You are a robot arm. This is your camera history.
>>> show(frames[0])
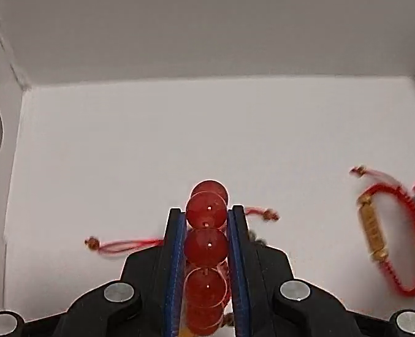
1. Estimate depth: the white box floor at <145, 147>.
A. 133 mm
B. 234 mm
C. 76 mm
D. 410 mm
B. 234 mm
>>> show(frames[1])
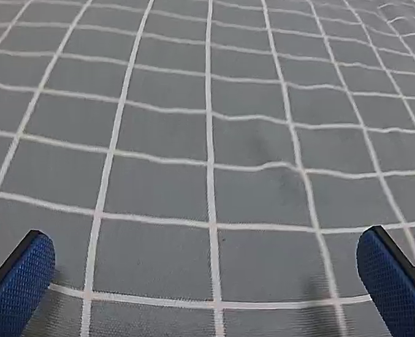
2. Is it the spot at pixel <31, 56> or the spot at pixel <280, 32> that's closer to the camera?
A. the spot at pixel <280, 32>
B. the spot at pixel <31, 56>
B. the spot at pixel <31, 56>
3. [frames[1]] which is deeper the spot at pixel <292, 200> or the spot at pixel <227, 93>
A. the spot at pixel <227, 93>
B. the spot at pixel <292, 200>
A. the spot at pixel <227, 93>
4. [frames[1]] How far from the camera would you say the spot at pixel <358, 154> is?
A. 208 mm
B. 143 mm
A. 208 mm
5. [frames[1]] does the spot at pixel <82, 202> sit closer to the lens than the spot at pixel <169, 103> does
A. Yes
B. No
A. Yes
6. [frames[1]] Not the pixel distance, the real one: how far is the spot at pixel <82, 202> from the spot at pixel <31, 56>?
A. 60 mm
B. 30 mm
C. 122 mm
C. 122 mm
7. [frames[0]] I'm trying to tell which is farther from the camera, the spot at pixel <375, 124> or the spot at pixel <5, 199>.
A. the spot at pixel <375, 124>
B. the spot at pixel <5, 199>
A. the spot at pixel <375, 124>
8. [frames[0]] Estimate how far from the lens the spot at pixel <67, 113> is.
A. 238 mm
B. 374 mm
A. 238 mm
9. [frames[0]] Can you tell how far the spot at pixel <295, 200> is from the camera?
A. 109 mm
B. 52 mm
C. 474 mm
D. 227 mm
D. 227 mm
